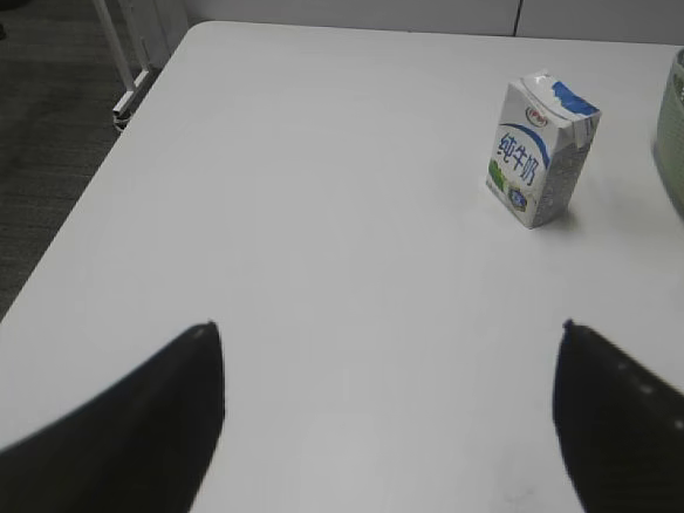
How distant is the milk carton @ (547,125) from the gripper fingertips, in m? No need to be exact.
0.34
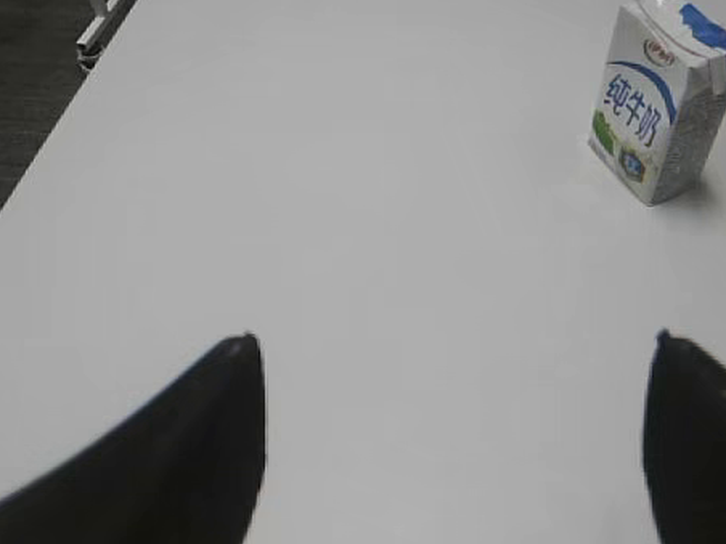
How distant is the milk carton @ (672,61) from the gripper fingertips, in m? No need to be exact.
0.34
